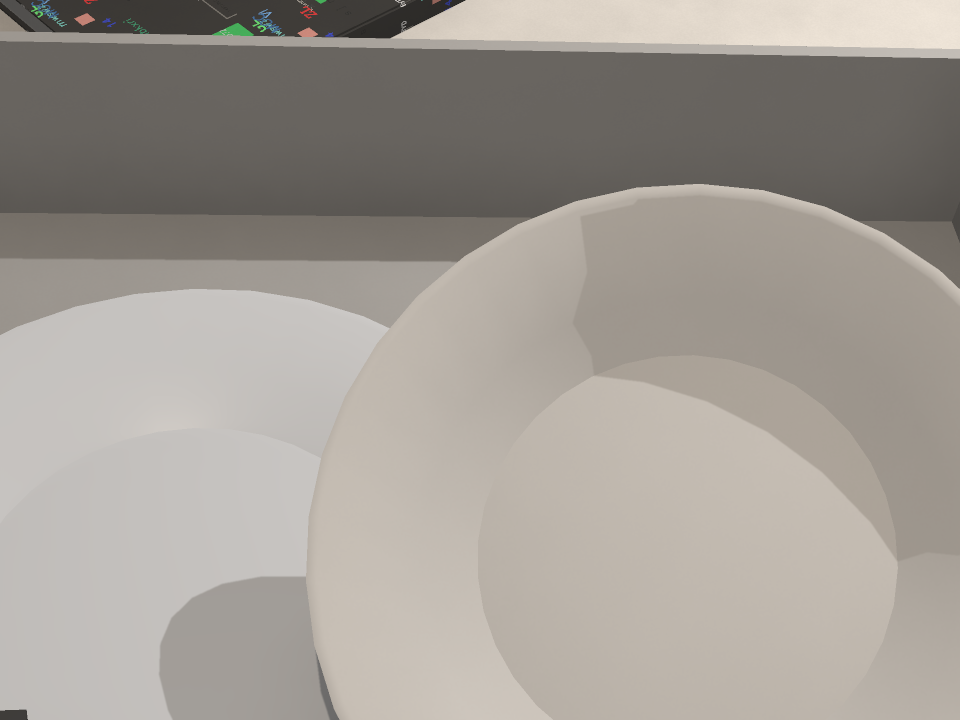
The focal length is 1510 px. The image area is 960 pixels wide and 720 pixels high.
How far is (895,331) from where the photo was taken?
378 millimetres

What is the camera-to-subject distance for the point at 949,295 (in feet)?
1.216

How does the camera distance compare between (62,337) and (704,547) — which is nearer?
(704,547)

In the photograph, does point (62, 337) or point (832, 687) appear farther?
point (62, 337)

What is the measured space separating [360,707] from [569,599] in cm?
6.0

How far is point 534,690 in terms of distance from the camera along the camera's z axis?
0.379 m

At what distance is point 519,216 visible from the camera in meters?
0.533

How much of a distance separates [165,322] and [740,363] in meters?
0.182

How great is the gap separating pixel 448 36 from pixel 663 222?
24.2 cm

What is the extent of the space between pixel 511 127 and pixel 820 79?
103mm

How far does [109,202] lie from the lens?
1.701 ft

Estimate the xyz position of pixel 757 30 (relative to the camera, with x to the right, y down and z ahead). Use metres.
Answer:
(0.115, -0.136, 0.623)

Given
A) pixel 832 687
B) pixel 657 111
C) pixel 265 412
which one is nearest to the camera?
pixel 832 687

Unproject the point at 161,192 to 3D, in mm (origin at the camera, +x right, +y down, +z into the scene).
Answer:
(-109, -57, 516)

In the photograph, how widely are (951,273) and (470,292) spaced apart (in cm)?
21.4

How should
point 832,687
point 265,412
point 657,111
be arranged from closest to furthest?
point 832,687, point 265,412, point 657,111

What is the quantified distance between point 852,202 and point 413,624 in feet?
0.813

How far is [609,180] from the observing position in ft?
1.714

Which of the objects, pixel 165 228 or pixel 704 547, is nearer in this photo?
pixel 704 547

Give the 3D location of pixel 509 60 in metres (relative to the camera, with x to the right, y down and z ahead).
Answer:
(0.009, -0.096, 0.482)

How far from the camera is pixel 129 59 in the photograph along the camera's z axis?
474mm

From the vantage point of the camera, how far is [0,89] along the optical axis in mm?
481

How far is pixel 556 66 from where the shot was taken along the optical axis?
1.591ft
